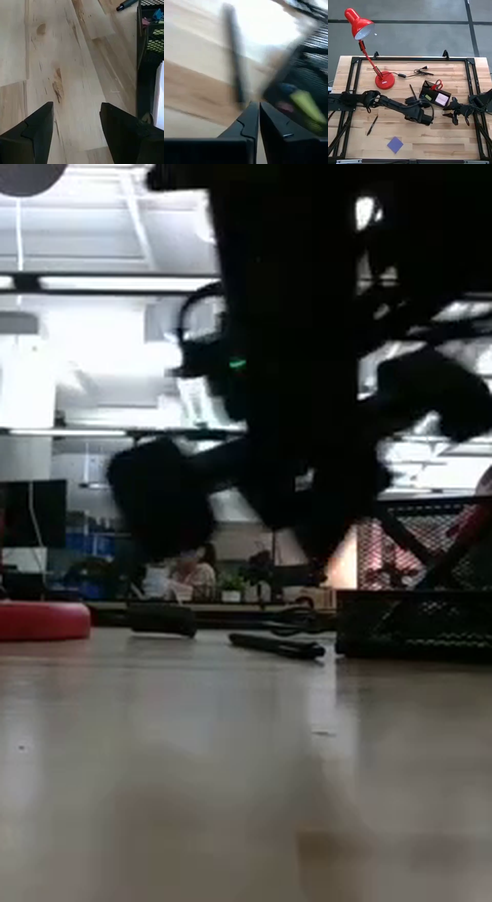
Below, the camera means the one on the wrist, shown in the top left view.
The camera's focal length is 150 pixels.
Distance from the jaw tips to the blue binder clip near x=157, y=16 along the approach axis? About 12.4 centimeters.
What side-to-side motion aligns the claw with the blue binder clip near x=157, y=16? Right: 11.5 centimeters.
